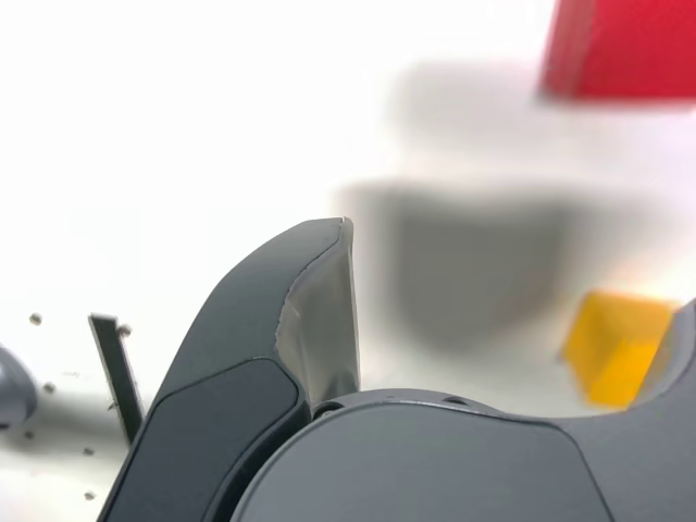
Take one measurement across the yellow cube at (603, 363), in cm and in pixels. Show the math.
Physical span ≈ 5.8 cm
Endpoints: (587, 400), (634, 296)
Span in pixels = √((634 − 587)² + (400 − 296)²) = 114 px
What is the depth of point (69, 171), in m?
0.226
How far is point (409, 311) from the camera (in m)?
0.237
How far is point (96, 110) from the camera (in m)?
0.208
